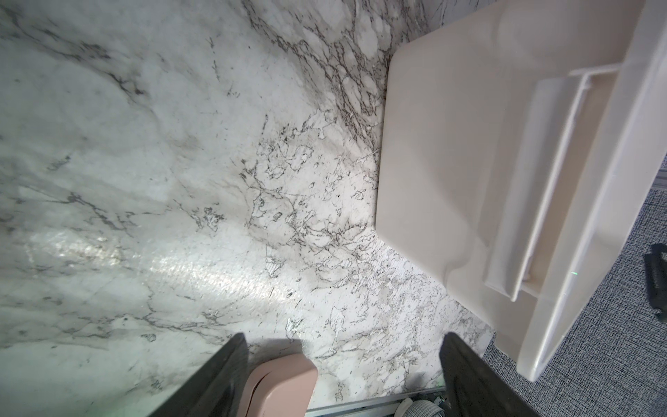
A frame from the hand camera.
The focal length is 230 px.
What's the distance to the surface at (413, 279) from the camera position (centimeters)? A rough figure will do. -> 36
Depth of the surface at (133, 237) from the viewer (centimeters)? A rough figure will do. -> 15
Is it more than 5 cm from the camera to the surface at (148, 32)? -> Yes
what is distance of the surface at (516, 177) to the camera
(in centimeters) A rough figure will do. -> 10
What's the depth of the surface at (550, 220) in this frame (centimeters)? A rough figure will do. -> 11
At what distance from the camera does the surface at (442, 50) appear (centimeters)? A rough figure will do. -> 17
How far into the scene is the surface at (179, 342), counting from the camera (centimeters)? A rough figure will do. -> 18
